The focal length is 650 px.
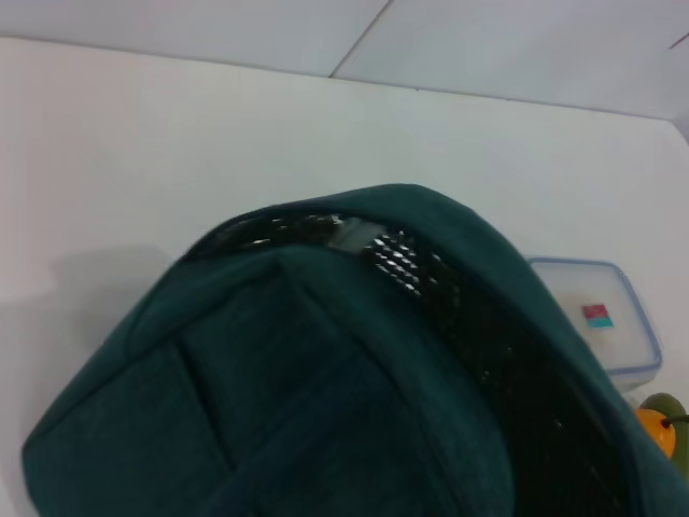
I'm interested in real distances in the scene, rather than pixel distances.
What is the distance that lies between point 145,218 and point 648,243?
1.754 feet

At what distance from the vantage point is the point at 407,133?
1.777ft

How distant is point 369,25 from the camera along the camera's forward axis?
0.470 metres

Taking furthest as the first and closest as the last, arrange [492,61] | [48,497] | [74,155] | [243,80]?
1. [492,61]
2. [243,80]
3. [74,155]
4. [48,497]

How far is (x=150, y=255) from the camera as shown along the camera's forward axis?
356mm

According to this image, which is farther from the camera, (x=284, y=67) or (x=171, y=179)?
(x=284, y=67)

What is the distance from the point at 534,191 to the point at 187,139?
340 millimetres

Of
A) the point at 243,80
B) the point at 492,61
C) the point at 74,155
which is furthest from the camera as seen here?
the point at 492,61

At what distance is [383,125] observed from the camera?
1.735 feet

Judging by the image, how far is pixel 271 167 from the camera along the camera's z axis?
438mm

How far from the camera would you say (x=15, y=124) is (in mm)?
348

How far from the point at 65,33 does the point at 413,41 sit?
0.826ft

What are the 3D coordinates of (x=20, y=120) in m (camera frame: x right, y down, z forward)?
(-0.168, -0.075, 0.351)

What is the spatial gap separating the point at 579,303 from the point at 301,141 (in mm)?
280

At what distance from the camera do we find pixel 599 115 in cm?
75.3

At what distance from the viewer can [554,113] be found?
69.7 cm

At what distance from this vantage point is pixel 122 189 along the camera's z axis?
367mm

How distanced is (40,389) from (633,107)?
724mm

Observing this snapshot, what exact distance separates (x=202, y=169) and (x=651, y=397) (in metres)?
0.386

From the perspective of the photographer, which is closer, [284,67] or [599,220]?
[284,67]

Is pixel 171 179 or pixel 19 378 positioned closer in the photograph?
pixel 19 378

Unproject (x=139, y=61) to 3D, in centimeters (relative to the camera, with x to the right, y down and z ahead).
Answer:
(-12.5, -12.6, 41.7)

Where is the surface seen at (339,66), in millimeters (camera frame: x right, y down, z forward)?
(1, -150, 504)
